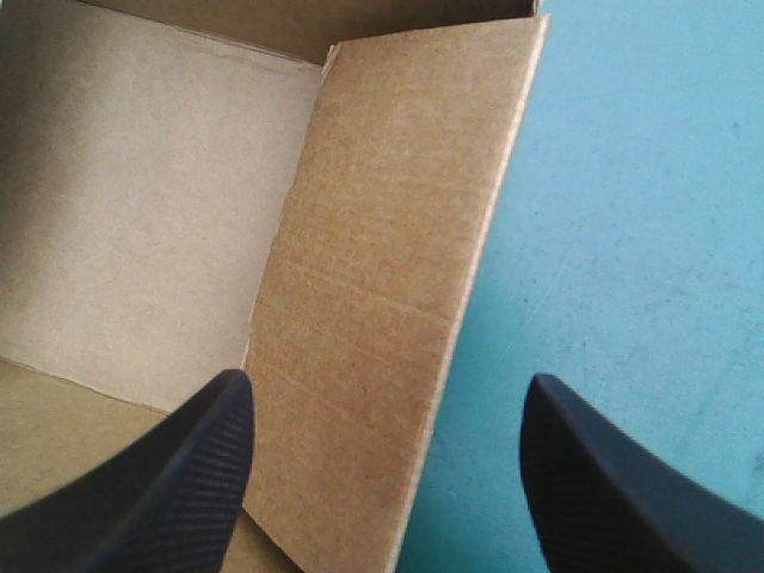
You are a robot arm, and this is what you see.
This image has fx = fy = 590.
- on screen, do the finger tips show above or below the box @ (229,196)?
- below
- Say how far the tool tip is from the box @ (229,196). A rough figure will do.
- 19 centimetres
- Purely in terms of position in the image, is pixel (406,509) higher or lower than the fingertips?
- lower
